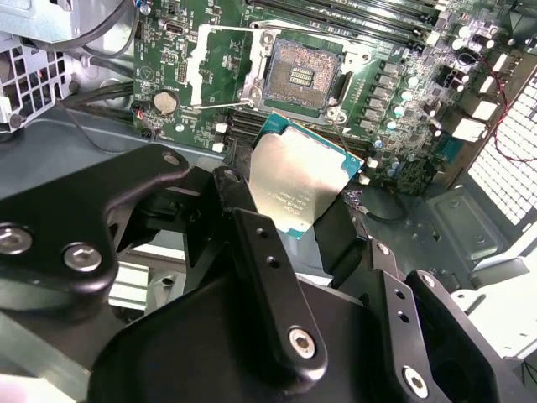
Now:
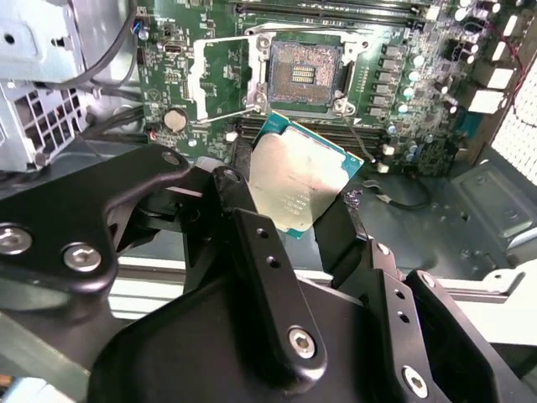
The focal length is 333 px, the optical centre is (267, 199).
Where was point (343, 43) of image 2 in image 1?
[345, 52]
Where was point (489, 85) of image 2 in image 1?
[474, 115]
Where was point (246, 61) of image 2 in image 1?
[247, 54]
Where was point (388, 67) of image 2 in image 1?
[383, 83]
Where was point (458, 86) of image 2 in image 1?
[445, 111]
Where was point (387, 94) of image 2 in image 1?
[378, 109]
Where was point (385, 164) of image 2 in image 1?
[366, 177]
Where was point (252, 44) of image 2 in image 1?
[256, 37]
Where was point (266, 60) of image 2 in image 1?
[267, 57]
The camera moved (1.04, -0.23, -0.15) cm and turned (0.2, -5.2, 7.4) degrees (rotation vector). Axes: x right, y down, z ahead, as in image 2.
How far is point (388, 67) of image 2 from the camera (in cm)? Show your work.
Same point in image 1: (383, 83)
Lens distortion: small
Without the rotation = (383, 83) rotated by (-0.2, 5.2, -7.4) degrees = (401, 64)
Shift in x = 401 - 388 = 13 px
Pixels from centre = 401 - 267 = 134 px
Depth = (focal length · move right - pixels from centre · move ahead) / shift = (333 · 1.04 - 134 · (-0.15)) / 13 = (346.32 - (-20.1)) / 13 = 366.42 / 13 = 28.2 cm
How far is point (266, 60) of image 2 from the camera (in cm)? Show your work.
Same point in image 1: (267, 57)
Lens distortion: small
Without the rotation = (267, 57) rotated by (-0.2, 5.2, -7.4) degrees = (279, 57)
Shift in x = 279 - 266 = 13 px
Pixels from centre = 279 - 267 = 12 px
Depth = (focal length · move right - pixels from centre · move ahead) / shift = (333 · 1.04 - 12 · (-0.15)) / 13 = (346.32 - (-1.8)) / 13 = 348.12 / 13 = 26.8 cm
